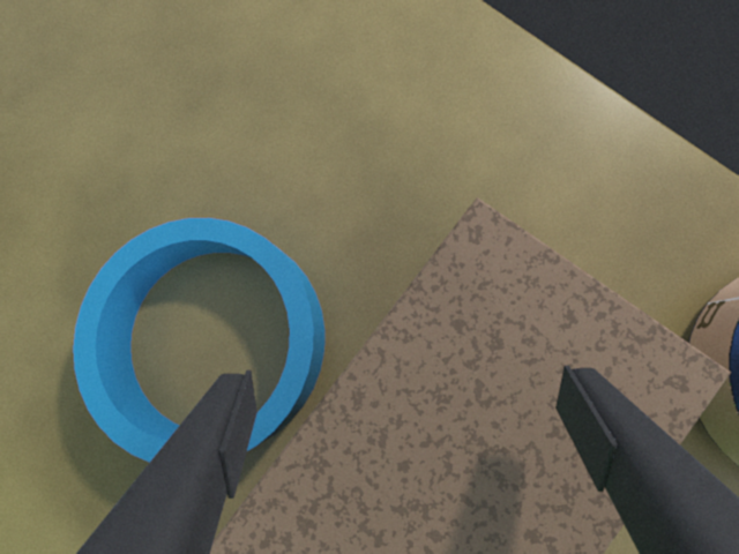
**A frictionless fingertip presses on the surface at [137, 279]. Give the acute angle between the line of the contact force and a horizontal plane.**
About 0°.

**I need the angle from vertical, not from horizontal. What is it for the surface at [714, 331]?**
About 0°.

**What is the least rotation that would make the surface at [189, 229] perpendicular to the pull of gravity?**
About 0°.

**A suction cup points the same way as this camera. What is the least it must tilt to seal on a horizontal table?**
About 10°.

